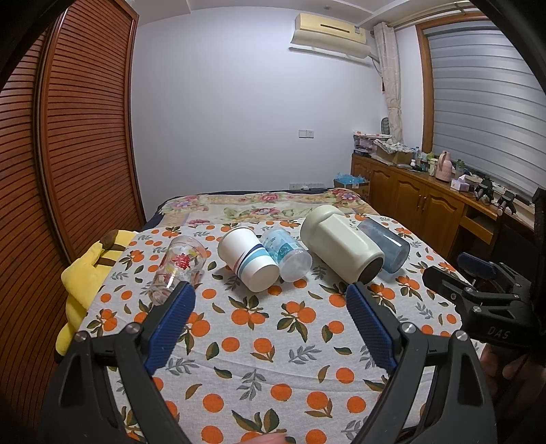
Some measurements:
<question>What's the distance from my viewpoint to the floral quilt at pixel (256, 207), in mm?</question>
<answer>about 1285 millimetres</answer>
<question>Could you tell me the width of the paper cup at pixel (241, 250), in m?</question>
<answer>about 0.054 metres</answer>
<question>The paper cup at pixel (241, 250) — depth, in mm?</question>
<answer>about 291 millimetres</answer>
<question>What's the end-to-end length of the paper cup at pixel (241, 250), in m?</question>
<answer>about 0.102 metres</answer>
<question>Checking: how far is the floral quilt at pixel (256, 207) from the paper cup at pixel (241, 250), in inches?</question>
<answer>about 39.6 inches</answer>
